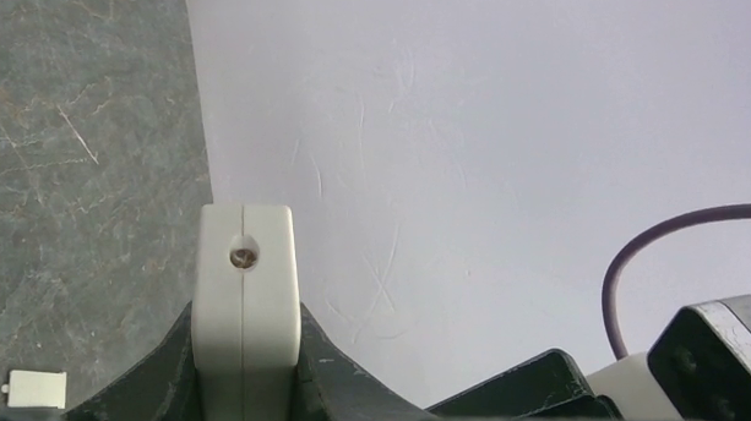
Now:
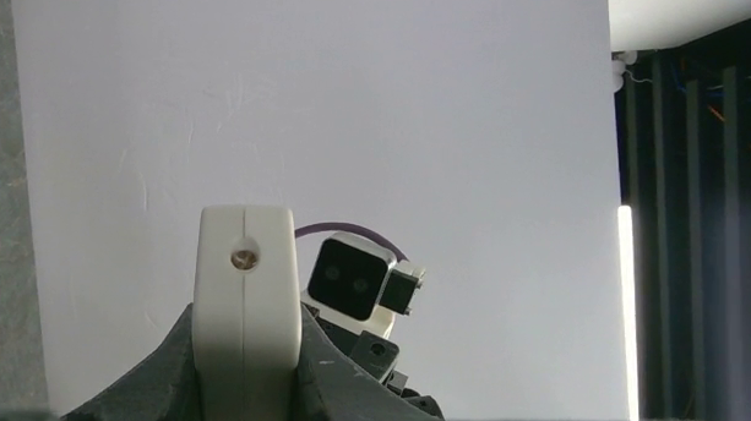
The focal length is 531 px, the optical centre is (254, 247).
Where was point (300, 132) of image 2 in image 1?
[480, 103]
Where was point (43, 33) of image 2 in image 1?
[216, 37]
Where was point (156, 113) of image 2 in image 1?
[326, 100]
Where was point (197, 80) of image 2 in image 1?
[366, 62]
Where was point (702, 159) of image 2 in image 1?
out of view
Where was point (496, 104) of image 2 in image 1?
[728, 41]
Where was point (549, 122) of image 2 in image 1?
out of view
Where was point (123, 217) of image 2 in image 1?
[298, 205]
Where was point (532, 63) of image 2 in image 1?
out of view
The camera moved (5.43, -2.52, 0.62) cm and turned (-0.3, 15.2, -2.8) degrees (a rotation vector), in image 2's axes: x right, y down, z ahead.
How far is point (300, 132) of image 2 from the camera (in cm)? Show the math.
Match in image 1: (480, 103)
Lens distortion: small
With the camera's turn undone = (480, 103) rotated by (0.3, -15.2, 2.8) degrees = (334, 118)
Parallax in x = 334 - 300 = 34 px
Pixels from centre = 334 - 254 = 80 px
Depth = (focal length × move right - pixels from centre × move ahead) / parallax = (531 × 5.43 - 80 × 0.62) / 34 = (2883.33 - 49.6) / 34 = 2833.73 / 34 = 83.3 cm
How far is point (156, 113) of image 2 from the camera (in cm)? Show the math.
Match in image 1: (326, 100)
Lens distortion: small
With the camera's turn undone = (326, 100) rotated by (0.3, -15.2, 2.8) degrees = (192, 98)
Parallax in x = 192 - 156 = 36 px
Pixels from centre = 192 - 254 = -62 px
Depth = (focal length × move right - pixels from centre × move ahead) / parallax = (531 × 5.43 - (-62) × 0.62) / 36 = (2883.33 - (-38.44)) / 36 = 2921.77 / 36 = 81.2 cm
